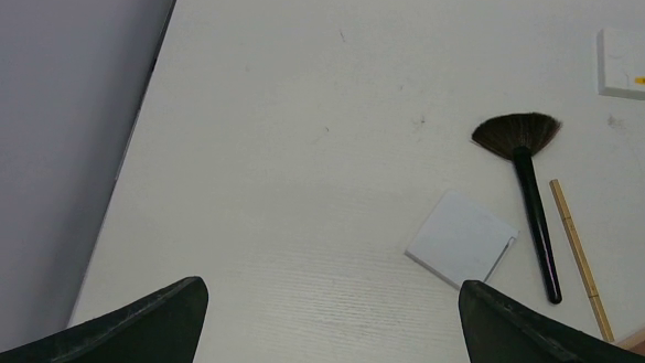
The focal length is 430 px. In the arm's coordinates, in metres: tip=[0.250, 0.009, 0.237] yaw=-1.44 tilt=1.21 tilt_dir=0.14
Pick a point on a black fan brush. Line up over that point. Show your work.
Black fan brush: at (515, 137)
Where the gripper would land: (344, 343)
Gap right in the picture ≈ 0.162 m
Gap up in the picture ≈ 0.191 m
Picture right, in the arm's axes = (cos(yaw), sin(yaw)) = (cos(-1.44), sin(-1.44)) = (0.130, -0.991)
Picture up, in the arm's axes = (-sin(yaw), cos(yaw)) = (0.991, 0.130)
Move = gap right · picture right + gap up · picture up = 0.162 · (0.130, -0.991) + 0.191 · (0.991, 0.130) = (0.210, -0.136) m
New position = tip + move = (0.250, 0.009) + (0.210, -0.136) = (0.460, -0.127) m
Distance to move = √(0.210² + (-0.136)²) = 0.250 m
Lined up before the move (within 0.02 m)? 0.250 ≥ 0.02, so no
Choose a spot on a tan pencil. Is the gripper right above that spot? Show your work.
Tan pencil: at (591, 290)
Where the gripper would land: (344, 343)
Gap right in the picture ≈ 0.216 m
Gap up in the picture ≈ 0.045 m
Picture right, in the arm's axes = (cos(yaw), sin(yaw)) = (cos(-1.44), sin(-1.44)) = (0.130, -0.991)
Picture up, in the arm's axes = (-sin(yaw), cos(yaw)) = (0.991, 0.130)
Move = gap right · picture right + gap up · picture up = 0.216 · (0.130, -0.991) + 0.045 · (0.991, 0.130) = (0.073, -0.208) m
New position = tip + move = (0.250, 0.009) + (0.073, -0.208) = (0.323, -0.199) m
Distance to move = √(0.073² + (-0.208)²) = 0.220 m
Lined up (within 0.02 m)? 0.220 ≥ 0.02, so no
